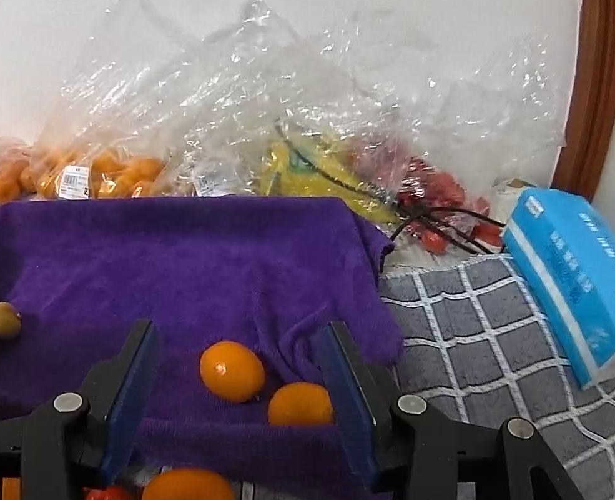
Find the distance between the spot at pixel (361, 176) and the camera. Give it in m. Roughly is fine. Number only.
0.34

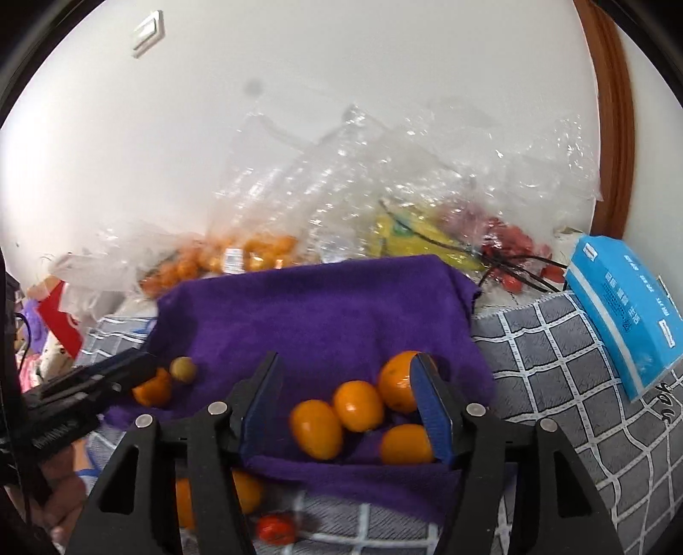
Find the distance between the spot at pixel (281, 455) and the camera. Give it in m. Roughly is fine. Number only.
0.15

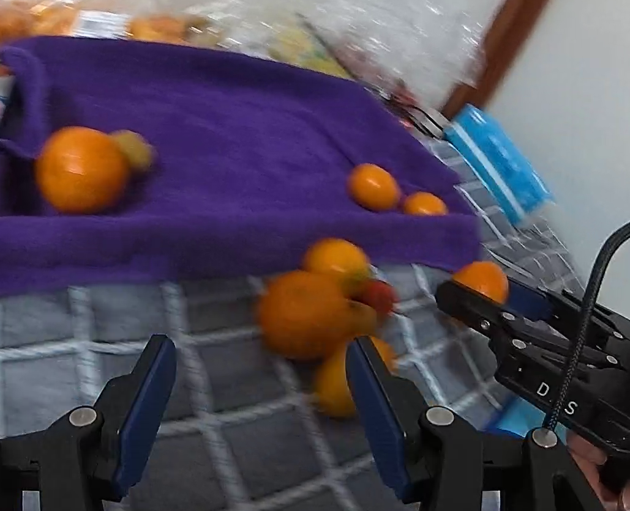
Find the distance between the spot at pixel (311, 137) and the camera. Give it in m. Roughly is fine. Number only.
0.31

